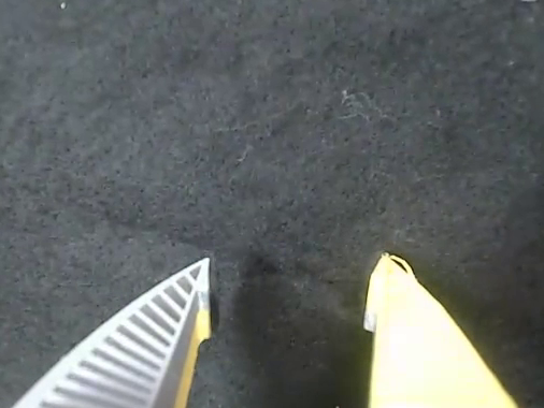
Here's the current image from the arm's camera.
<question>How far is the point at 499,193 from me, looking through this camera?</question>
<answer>13 cm</answer>
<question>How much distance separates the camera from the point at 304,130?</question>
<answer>13 cm</answer>
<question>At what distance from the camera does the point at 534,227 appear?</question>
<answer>13 cm</answer>
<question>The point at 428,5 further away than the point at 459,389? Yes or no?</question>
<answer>Yes</answer>
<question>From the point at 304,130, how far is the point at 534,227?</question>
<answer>6 cm</answer>
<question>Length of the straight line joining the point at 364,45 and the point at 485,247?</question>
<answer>6 cm</answer>
